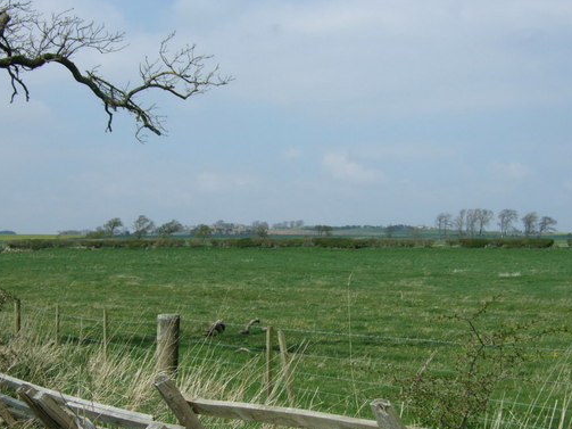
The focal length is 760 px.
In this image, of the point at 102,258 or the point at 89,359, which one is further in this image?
the point at 102,258

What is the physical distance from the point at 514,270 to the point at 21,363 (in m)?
39.2

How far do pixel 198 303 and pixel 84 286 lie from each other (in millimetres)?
9347

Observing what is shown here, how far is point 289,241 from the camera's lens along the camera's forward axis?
73048 mm

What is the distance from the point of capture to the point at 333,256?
5745cm

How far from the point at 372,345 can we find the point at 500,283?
775 inches

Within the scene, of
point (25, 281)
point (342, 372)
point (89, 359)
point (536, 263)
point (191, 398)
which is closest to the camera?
point (191, 398)

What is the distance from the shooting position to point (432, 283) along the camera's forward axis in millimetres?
34821

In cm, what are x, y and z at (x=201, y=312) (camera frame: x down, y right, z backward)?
(302, -260, -2323)

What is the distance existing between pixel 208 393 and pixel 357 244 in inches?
2531

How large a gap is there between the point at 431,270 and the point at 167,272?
1505 cm

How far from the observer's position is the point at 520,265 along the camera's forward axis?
47809mm

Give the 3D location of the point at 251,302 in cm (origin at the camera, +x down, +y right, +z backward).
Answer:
(312, -121, -2681)

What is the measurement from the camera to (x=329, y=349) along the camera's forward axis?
52.1ft

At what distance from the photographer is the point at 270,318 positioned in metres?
21.5

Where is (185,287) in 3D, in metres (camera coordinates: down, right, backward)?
(3.14, -4.31, -32.42)

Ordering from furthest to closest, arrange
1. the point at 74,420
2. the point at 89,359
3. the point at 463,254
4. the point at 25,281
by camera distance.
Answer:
the point at 463,254, the point at 25,281, the point at 89,359, the point at 74,420

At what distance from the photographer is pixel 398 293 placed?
29.8 m

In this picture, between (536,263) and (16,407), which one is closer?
(16,407)

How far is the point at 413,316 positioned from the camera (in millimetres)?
22040

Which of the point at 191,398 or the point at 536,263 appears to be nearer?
the point at 191,398

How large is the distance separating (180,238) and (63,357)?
69.7 m

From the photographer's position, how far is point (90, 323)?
1915cm
